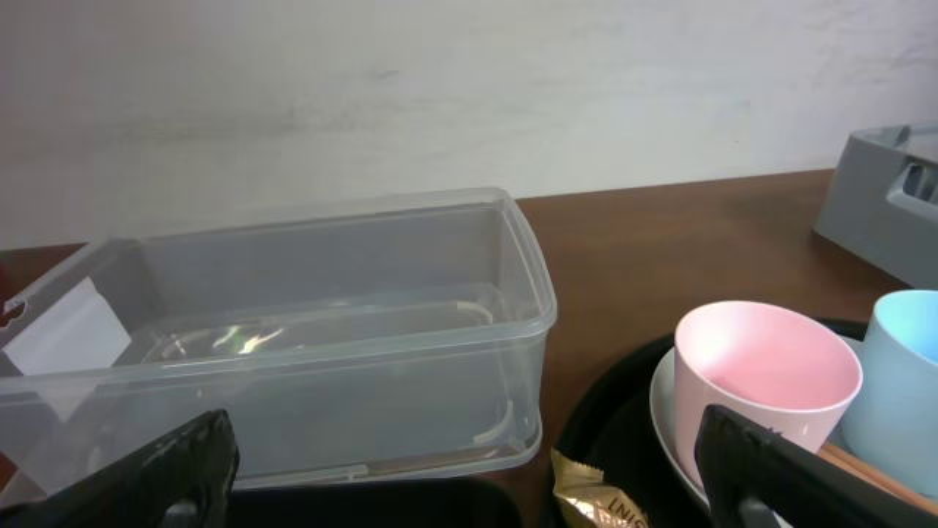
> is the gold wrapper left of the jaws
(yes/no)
No
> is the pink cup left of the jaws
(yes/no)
No
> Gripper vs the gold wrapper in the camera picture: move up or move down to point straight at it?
It has to go down to point at the gold wrapper.
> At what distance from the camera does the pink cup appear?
Approximately 25.0 centimetres.
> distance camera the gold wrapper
Depth: 22.4 centimetres.
